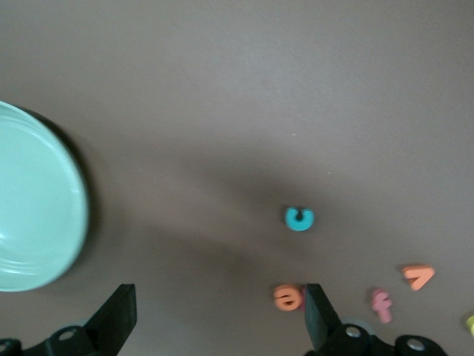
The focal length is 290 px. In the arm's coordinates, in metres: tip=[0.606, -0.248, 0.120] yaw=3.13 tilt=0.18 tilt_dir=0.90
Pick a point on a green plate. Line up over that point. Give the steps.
Green plate: at (43, 196)
Spot straight below the gripper: (242, 215)
Error right in the image ≈ -0.210 m
Error up in the image ≈ 0.018 m
Image right, in the arm's axes = (cos(yaw), sin(yaw)) = (cos(3.13), sin(3.13)) = (-1.000, 0.012)
Image up, in the arm's axes = (-sin(yaw), cos(yaw)) = (-0.012, -1.000)
Move = error right * image right + error up * image up = -0.210 * (-1.000, 0.012) + 0.018 * (-0.012, -1.000) = (0.210, -0.021) m
Target = tip + move = (0.606, -0.248) + (0.210, -0.021) = (0.816, -0.269) m
Length of the move = sqrt(0.210^2 + (-0.021)^2) = 0.211 m
Lined up already (within 0.02 m)? 0.211 >= 0.02, so no
